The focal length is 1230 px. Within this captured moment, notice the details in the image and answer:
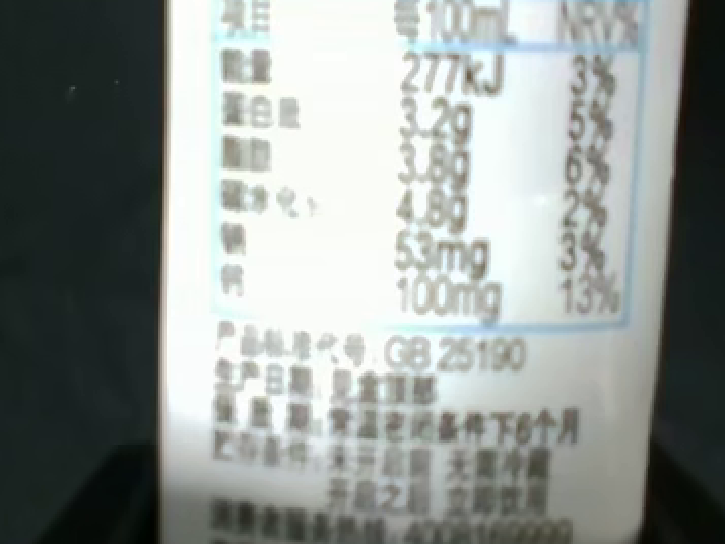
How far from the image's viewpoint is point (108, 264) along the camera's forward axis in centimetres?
38.5

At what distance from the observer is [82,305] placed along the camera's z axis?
38.3 centimetres

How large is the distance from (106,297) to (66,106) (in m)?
0.065

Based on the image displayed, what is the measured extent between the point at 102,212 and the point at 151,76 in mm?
47

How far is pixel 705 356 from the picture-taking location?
37.5cm

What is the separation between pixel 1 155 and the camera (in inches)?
15.46

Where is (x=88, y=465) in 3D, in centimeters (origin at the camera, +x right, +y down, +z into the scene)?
(-8.3, 5.9, 37.3)

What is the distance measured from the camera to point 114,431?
37.5cm

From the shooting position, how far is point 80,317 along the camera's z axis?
0.382 metres

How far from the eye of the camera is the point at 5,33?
0.400 meters

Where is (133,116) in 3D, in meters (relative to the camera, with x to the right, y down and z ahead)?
(-0.074, -0.050, 0.394)

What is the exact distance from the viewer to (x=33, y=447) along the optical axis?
0.375 metres

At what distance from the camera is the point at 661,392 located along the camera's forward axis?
37.4 centimetres

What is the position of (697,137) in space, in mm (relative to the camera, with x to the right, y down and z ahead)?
(104, -42, 387)
